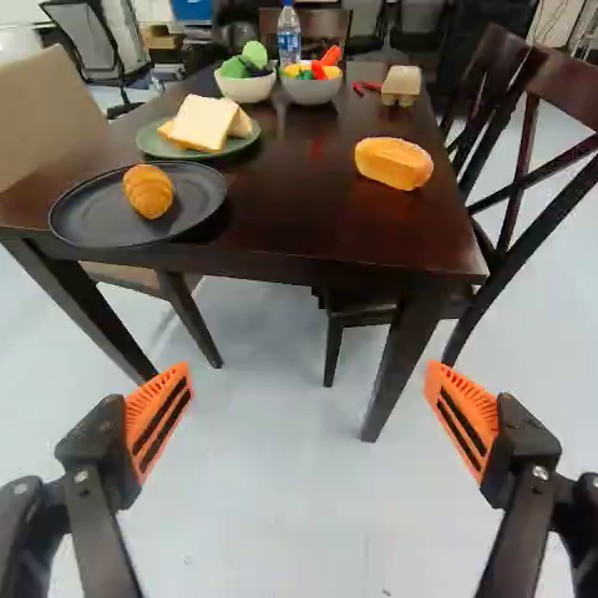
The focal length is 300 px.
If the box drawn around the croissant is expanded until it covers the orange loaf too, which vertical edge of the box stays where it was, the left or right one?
left
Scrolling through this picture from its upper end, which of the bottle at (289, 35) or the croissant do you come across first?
the bottle
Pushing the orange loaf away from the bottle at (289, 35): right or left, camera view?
right
